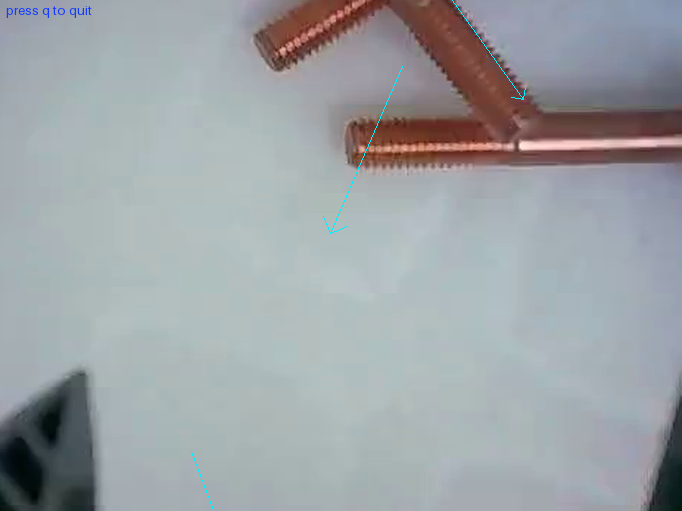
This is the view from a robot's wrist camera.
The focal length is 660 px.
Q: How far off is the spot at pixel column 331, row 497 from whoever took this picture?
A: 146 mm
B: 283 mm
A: B
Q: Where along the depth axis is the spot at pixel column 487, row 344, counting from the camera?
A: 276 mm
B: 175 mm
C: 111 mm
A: A
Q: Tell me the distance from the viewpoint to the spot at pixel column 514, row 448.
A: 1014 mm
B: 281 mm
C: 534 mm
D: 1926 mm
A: B
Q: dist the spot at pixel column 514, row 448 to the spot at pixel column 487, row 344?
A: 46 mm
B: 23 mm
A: A
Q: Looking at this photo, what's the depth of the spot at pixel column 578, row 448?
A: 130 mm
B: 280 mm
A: B
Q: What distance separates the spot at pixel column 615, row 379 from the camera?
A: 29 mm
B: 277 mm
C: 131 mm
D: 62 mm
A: B
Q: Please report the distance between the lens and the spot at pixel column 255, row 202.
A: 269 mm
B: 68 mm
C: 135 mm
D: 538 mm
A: A
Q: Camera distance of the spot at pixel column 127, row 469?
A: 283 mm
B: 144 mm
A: A
